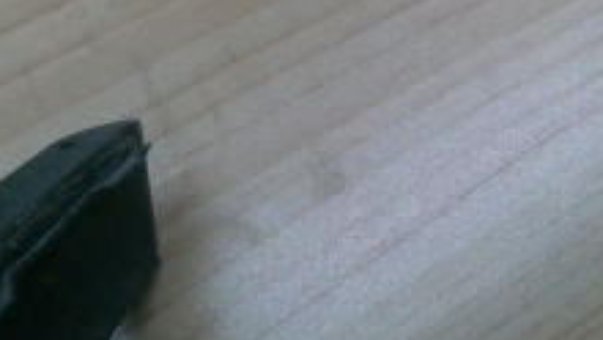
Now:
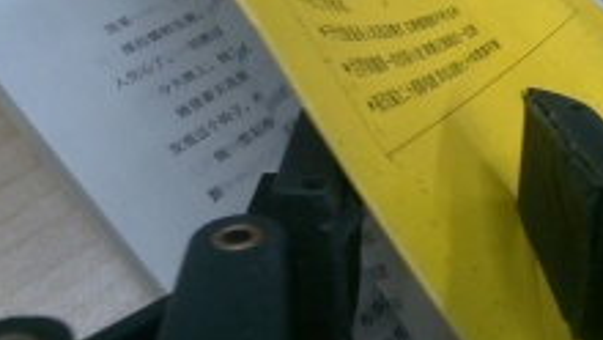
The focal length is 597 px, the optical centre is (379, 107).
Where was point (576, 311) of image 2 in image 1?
on the gripper
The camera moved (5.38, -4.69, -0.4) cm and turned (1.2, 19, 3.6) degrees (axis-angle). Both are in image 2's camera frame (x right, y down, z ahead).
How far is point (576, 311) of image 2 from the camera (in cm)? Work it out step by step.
Match in image 1: it moves with the camera, so can't triangulate
Depth by eye ~ 8.0 cm
